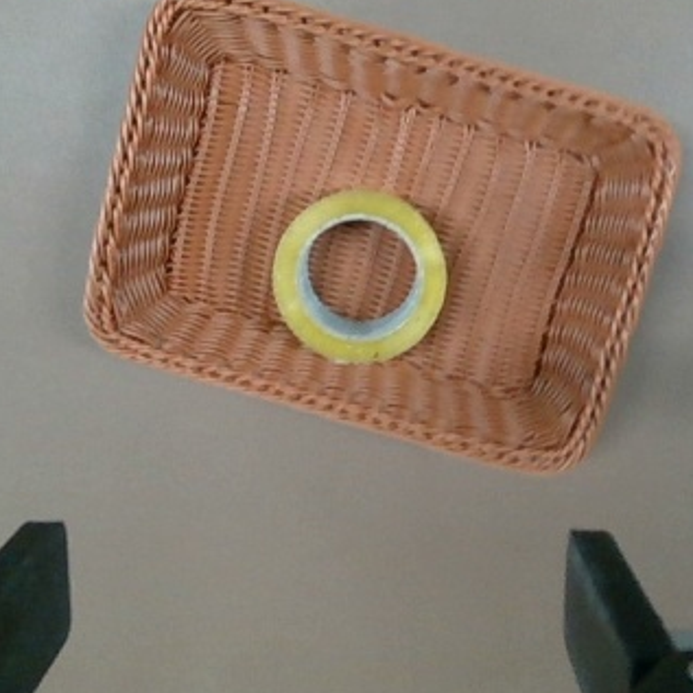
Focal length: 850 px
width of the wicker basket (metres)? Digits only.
0.343
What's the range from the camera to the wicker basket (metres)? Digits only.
0.587
